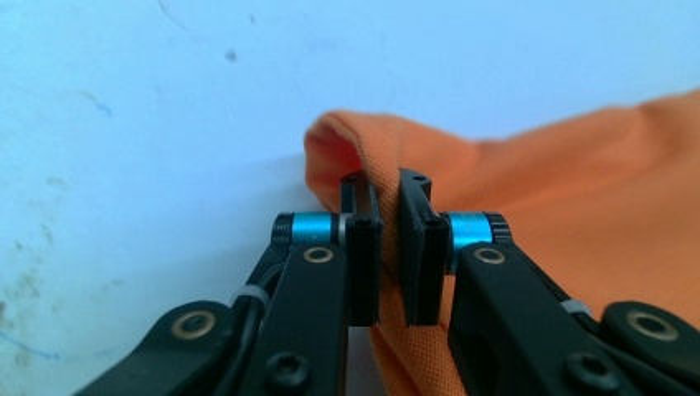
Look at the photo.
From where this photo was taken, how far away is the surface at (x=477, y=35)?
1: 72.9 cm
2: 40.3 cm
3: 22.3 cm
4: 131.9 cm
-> 3
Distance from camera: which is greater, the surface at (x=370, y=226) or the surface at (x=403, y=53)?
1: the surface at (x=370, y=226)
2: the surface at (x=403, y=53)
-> 2
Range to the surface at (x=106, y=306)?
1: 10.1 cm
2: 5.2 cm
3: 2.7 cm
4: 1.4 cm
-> 1
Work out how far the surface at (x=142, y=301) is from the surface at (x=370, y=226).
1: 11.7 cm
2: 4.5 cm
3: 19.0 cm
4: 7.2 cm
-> 4
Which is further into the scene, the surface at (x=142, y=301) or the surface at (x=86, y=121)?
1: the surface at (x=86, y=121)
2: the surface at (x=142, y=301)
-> 1
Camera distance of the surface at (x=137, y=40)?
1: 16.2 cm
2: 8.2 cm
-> 1
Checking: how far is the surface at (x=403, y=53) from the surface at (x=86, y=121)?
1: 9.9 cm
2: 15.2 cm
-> 2
